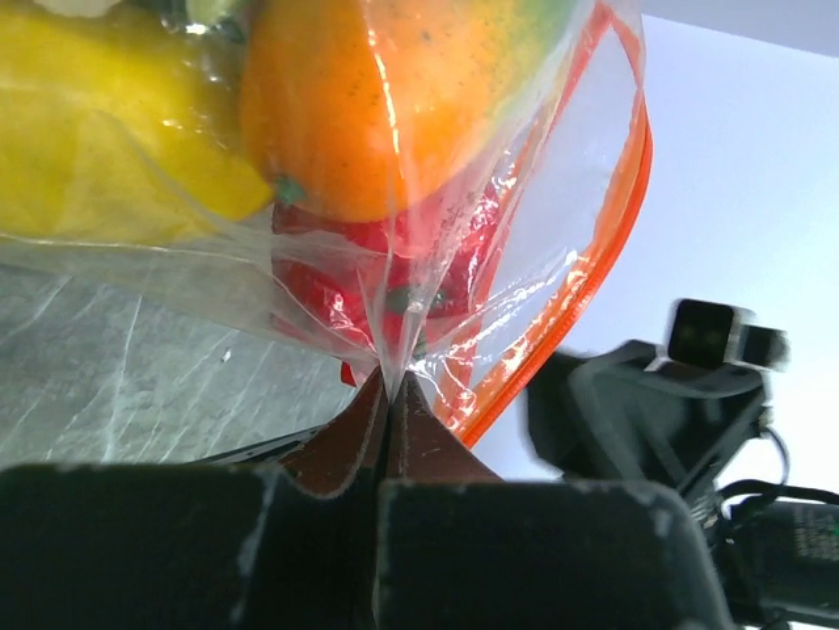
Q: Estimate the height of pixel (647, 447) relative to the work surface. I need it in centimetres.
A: 23.9cm
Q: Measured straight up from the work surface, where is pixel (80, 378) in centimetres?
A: 0.0cm
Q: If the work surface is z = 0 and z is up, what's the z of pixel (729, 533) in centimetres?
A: 31.4cm
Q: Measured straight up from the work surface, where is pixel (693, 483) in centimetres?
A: 26.7cm
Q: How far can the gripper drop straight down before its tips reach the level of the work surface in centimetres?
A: 13.9cm
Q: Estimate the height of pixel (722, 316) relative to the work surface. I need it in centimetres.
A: 27.7cm
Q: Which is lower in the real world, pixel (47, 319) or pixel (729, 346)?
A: pixel (47, 319)
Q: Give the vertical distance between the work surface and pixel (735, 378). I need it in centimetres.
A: 27.5cm
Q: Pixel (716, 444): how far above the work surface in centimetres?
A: 27.2cm
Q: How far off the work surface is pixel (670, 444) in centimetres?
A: 25.1cm
